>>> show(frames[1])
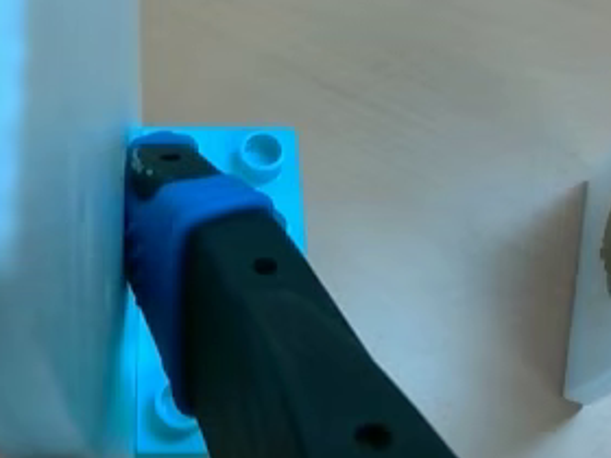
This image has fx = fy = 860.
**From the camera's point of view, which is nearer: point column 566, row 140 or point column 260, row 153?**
Point column 260, row 153 is nearer the lens.

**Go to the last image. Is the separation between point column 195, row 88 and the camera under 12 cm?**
Nope.

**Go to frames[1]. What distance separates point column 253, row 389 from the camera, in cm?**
The depth is 8.0 cm.

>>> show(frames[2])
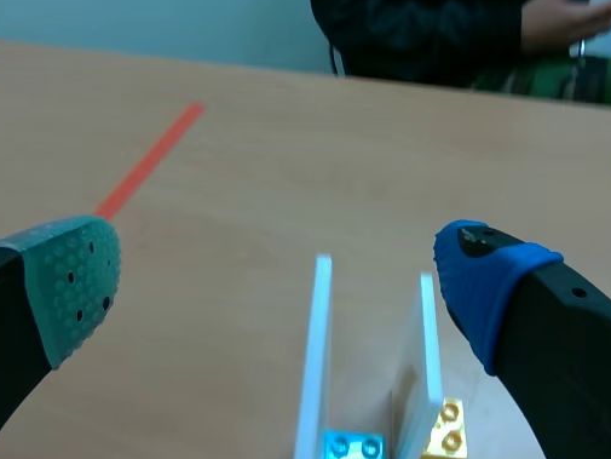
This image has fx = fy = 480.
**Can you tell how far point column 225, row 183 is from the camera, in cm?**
Approximately 44.2 cm.

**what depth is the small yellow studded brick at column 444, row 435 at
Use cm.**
25.8 cm.

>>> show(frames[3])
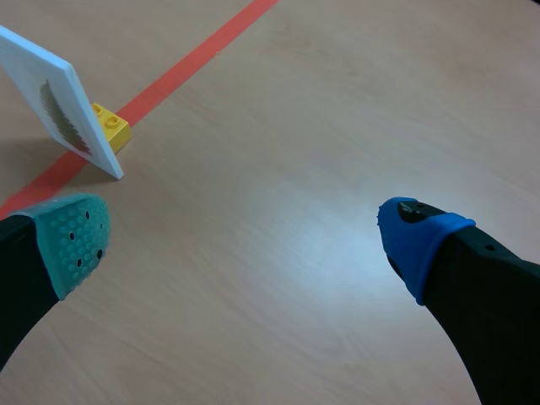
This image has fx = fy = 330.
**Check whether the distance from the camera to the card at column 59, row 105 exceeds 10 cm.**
Yep.

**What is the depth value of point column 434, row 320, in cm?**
About 26.3 cm.

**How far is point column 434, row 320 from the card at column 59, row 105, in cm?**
Approximately 31.0 cm.

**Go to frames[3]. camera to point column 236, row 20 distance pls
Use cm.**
It's 35.0 cm away.

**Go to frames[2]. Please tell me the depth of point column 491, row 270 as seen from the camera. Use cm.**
Roughly 9.7 cm from the viewpoint.

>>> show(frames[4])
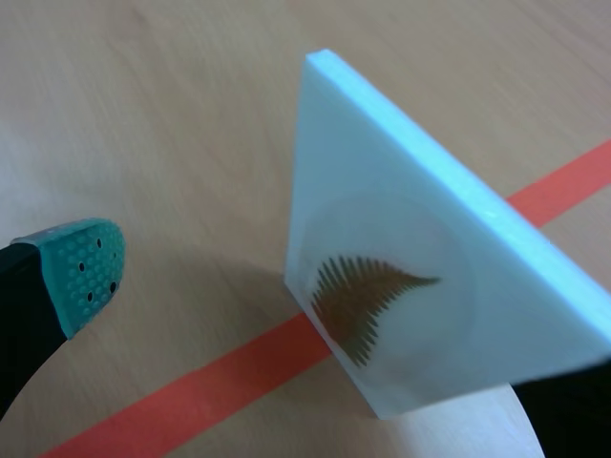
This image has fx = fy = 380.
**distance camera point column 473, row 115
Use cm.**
Point column 473, row 115 sits about 21.2 cm away.

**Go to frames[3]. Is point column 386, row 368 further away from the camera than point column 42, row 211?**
Yep.

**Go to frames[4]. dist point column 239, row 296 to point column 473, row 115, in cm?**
approx 16.3 cm

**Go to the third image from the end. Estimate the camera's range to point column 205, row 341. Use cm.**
It's roughly 32.9 cm from the lens.

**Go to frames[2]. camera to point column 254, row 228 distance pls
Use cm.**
Depth: 40.1 cm.

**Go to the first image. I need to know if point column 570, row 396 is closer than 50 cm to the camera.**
Yep.

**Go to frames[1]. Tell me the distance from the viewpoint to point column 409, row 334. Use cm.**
Roughly 22.2 cm from the viewpoint.

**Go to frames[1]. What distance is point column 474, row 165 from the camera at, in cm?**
24.7 cm.

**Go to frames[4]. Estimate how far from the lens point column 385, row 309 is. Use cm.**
Maybe 8.9 cm.

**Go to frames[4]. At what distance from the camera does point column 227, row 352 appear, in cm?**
Point column 227, row 352 sits about 14.6 cm away.

